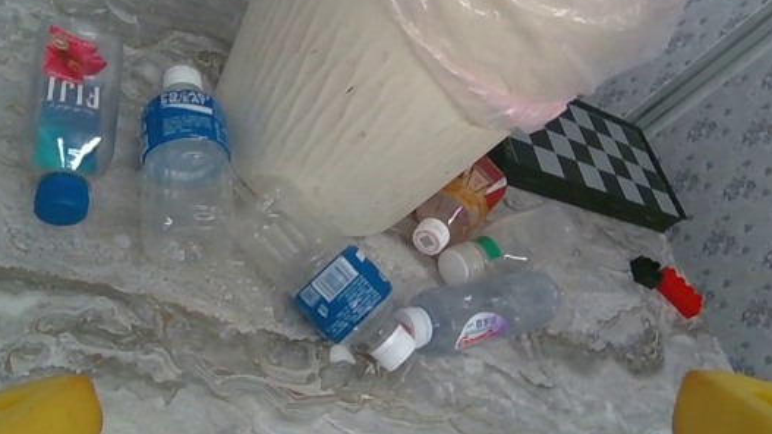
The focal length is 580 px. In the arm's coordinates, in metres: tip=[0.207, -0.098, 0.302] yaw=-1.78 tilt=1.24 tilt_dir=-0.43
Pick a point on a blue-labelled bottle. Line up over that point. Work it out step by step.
Blue-labelled bottle: pixel (73, 93)
Going straight down, the gripper lands: below the image
Gap right in the image ~ -0.098 m
Gap up in the image ~ 0.263 m
Image right, in the arm's axes = (cos(yaw), sin(yaw)) = (cos(-1.78), sin(-1.78)) = (-0.208, -0.978)
Image up, in the arm's axes = (-sin(yaw), cos(yaw)) = (0.978, -0.208)
Move = gap right * image right + gap up * image up = -0.098 * (-0.208, -0.978) + 0.263 * (0.978, -0.208) = (0.278, 0.041) m
New position = tip + move = (0.207, -0.098) + (0.278, 0.041) = (0.485, -0.057) m
Length of the move = sqrt(0.278**2 + 0.041**2) = 0.281 m
Lined up already (within 0.02 m)? 0.281 >= 0.02, so no
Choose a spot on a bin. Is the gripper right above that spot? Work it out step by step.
Bin: pixel (422, 21)
Going straight down, the gripper lands: below the image
Gap right in the image ~ 0.064 m
Gap up in the image ~ 0.251 m
Image right, in the arm's axes = (cos(yaw), sin(yaw)) = (cos(-1.78), sin(-1.78)) = (-0.208, -0.978)
Image up, in the arm's axes = (-sin(yaw), cos(yaw)) = (0.978, -0.208)
Move = gap right * image right + gap up * image up = 0.064 * (-0.208, -0.978) + 0.251 * (0.978, -0.208) = (0.232, -0.115) m
New position = tip + move = (0.207, -0.098) + (0.232, -0.115) = (0.439, -0.213) m
Length of the move = sqrt(0.232**2 + (-0.115)**2) = 0.259 m
Lined up (within 0.02 m)? 0.259 >= 0.02, so no
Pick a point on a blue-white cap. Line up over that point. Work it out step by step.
Blue-white cap: pixel (62, 200)
Going straight down, the gripper lands: below the image
Gap right in the image ~ -0.077 m
Gap up in the image ~ 0.190 m
Image right, in the arm's axes = (cos(yaw), sin(yaw)) = (cos(-1.78), sin(-1.78)) = (-0.208, -0.978)
Image up, in the arm's axes = (-sin(yaw), cos(yaw)) = (0.978, -0.208)
Move = gap right * image right + gap up * image up = -0.077 * (-0.208, -0.978) + 0.190 * (0.978, -0.208) = (0.202, 0.036) m
New position = tip + move = (0.207, -0.098) + (0.202, 0.036) = (0.409, -0.062) m
Length of the move = sqrt(0.202**2 + 0.036**2) = 0.205 m
Lined up already (within 0.02 m)? 0.205 >= 0.02, so no
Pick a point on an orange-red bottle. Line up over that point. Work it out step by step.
Orange-red bottle: pixel (454, 211)
Going straight down, the gripper lands: below the image
Gap right in the image ~ 0.225 m
Gap up in the image ~ 0.304 m
Image right, in the arm's axes = (cos(yaw), sin(yaw)) = (cos(-1.78), sin(-1.78)) = (-0.208, -0.978)
Image up, in the arm's axes = (-sin(yaw), cos(yaw)) = (0.978, -0.208)
Move = gap right * image right + gap up * image up = 0.225 * (-0.208, -0.978) + 0.304 * (0.978, -0.208) = (0.251, -0.283) m
New position = tip + move = (0.207, -0.098) + (0.251, -0.283) = (0.458, -0.381) m
Length of the move = sqrt(0.251**2 + (-0.283)**2) = 0.378 m
Lined up already (within 0.02 m)? 0.378 >= 0.02, so no
